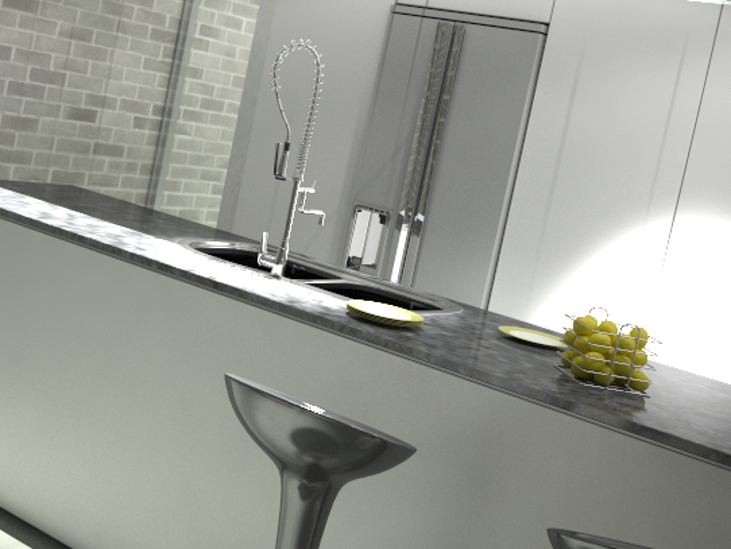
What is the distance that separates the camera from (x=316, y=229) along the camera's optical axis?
5.56 metres

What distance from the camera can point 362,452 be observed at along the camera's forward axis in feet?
8.30

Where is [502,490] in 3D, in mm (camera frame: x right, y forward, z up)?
(324, 2950, -514)

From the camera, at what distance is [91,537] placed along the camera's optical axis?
12.2 feet

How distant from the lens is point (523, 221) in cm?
500

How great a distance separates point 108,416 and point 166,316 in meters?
0.39

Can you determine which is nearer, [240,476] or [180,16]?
[240,476]

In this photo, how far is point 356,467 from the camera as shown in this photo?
101 inches

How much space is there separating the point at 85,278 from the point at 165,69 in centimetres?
339

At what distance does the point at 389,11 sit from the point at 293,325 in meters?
2.46

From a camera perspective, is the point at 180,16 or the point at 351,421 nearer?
the point at 351,421

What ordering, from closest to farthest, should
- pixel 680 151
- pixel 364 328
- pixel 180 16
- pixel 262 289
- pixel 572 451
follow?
pixel 572 451
pixel 364 328
pixel 262 289
pixel 680 151
pixel 180 16

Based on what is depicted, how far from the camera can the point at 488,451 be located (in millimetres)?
2967

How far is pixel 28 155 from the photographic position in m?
6.19

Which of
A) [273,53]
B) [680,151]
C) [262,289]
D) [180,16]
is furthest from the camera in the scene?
[180,16]

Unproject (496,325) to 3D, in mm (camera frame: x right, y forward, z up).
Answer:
(395, 3701, -153)

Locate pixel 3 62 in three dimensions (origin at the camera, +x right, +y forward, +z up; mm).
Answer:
(-1836, 5890, 1072)

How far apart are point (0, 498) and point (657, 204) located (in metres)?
2.65

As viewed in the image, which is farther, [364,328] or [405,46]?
[405,46]

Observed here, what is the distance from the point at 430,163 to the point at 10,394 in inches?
82.8

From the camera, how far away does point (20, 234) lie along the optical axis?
389 cm

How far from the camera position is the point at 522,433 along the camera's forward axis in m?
2.92

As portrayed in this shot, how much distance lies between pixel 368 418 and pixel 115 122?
3967 mm
